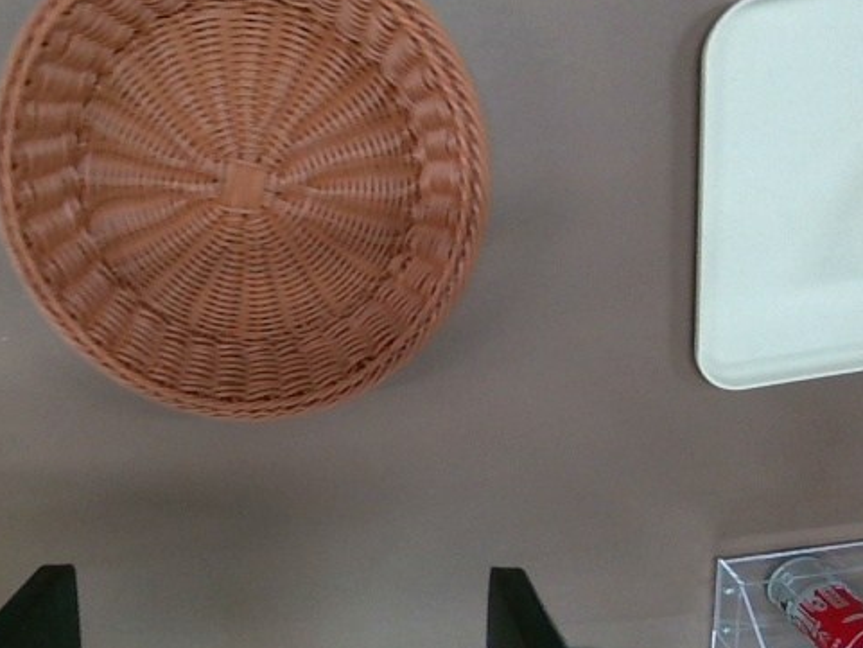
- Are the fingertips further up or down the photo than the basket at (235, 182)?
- down
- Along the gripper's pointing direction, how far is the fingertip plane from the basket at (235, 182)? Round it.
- 31 centimeters
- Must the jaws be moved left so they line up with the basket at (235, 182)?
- yes
